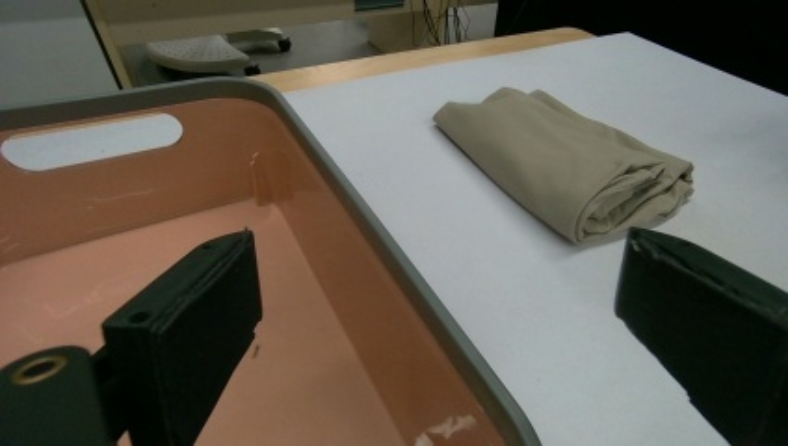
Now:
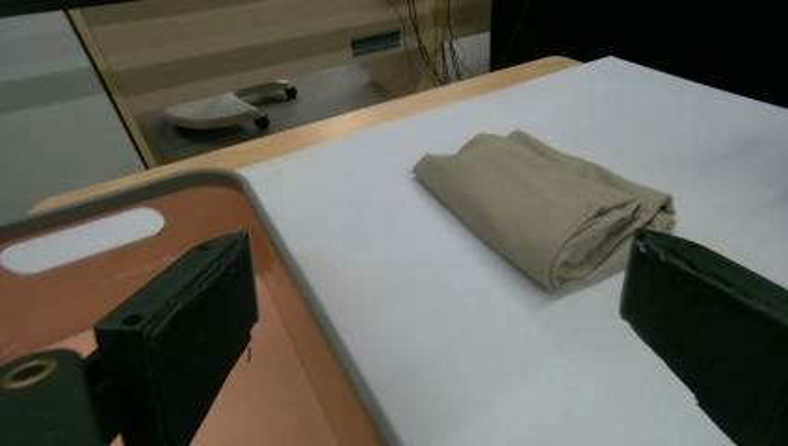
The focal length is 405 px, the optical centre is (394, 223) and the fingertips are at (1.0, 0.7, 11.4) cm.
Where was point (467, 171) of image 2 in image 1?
[493, 121]
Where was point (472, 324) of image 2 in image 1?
[495, 268]
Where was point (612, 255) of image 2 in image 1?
[635, 214]
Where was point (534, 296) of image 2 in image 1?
[556, 247]
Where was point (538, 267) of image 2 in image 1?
[564, 218]
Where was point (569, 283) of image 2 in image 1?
[592, 237]
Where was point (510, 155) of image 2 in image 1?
[535, 109]
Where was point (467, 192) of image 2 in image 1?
[492, 140]
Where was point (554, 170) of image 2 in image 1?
[578, 129]
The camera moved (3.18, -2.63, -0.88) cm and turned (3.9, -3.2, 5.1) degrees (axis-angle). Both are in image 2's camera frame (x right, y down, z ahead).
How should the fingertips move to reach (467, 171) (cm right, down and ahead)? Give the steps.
Same point in image 1: (493, 121)
Lens distortion: small
Corrected for the turn = (493, 121) rotated by (-3.9, 3.2, -5.1) degrees = (507, 139)
Parallax in x = 507 - 467 = 40 px
Pixels from centre = 507 - 394 = 113 px
Depth = (focal length · move right - pixels from centre · move ahead) / parallax = (405 · 3.18 - 113 · (-0.88)) / 40 = (1287.9 - (-99.44)) / 40 = 1387.34 / 40 = 34.7 cm
Right of the camera = (x - centre x) · depth / focal length = (467 - 394) · 34.7 / 405 = 6.3 cm
Down from the camera = (y - centre y) · depth / focal length = (171 - 223) · 34.7 / 405 = -4.5 cm
From the fingertips = (right, down, depth) - fingertips = (6.3, -4.5, 34.7) - (1.0, 0.7, 11.4) = (5.3, -5.2, 23.3) cm
Between the fingers? no
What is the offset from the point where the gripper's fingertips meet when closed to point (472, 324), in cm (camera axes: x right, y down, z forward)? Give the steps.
Same point in image 1: (495, 268)
Lens distortion: small
Corrected for the turn = (495, 268) rotated by (-3.9, 3.2, -5.1) degrees = (525, 287)
Parallax in x = 525 - 472 = 53 px
Pixels from centre = 525 - 394 = 131 px
Depth = (focal length · move right - pixels from centre · move ahead) / parallax = (405 · 3.18 - 131 · (-0.88)) / 53 = (1287.9 - (-115.28)) / 53 = 1403.18 / 53 = 26.5 cm
Right of the camera = (x - centre x) · depth / focal length = (472 - 394) · 26.5 / 405 = 5.1 cm
Down from the camera = (y - centre y) · depth / focal length = (324 - 223) · 26.5 / 405 = 6.6 cm
From the fingertips = (right, down, depth) - fingertips = (5.1, 6.6, 26.5) - (1.0, 0.7, 11.4) = (4.1, 5.9, 15.1) cm
Between the fingers? no
